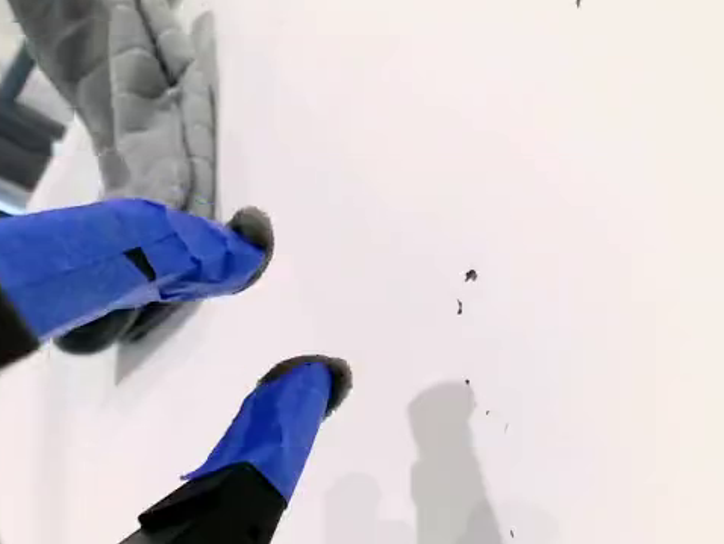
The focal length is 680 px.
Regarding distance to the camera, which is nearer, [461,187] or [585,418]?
[585,418]

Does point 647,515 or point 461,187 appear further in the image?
point 461,187

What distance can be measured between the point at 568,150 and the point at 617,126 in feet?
0.042

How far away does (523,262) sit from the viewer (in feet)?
0.549

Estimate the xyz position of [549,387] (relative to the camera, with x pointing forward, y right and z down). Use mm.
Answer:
(149, 41, 25)

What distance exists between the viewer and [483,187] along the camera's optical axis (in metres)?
0.189

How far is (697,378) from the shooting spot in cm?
12.5

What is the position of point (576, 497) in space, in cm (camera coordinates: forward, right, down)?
(13.4, 4.3, 4.5)

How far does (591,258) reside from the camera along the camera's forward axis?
153mm

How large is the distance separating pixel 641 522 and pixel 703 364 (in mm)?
31

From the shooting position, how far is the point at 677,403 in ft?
0.414

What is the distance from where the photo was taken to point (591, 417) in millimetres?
138

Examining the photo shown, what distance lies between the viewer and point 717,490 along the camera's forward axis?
11.6 centimetres

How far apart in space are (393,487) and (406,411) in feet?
0.064

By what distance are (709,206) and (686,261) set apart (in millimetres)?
12

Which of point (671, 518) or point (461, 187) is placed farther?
point (461, 187)

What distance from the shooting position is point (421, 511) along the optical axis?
162mm

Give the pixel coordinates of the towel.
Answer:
(131, 65)
